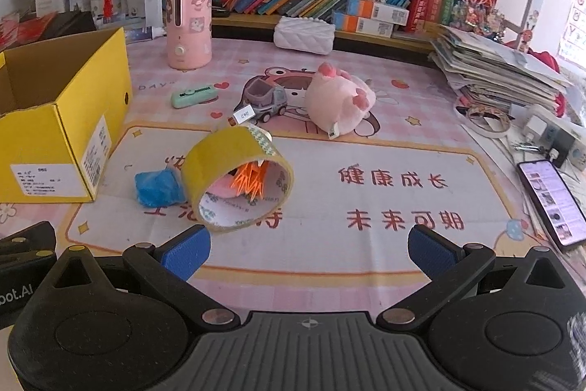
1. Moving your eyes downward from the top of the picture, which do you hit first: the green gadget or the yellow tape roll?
the green gadget
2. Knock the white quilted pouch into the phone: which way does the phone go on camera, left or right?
right
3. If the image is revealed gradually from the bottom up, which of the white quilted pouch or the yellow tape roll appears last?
the white quilted pouch
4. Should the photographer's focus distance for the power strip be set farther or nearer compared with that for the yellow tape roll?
farther
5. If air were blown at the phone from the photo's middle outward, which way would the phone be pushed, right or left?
right
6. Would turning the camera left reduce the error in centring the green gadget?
yes
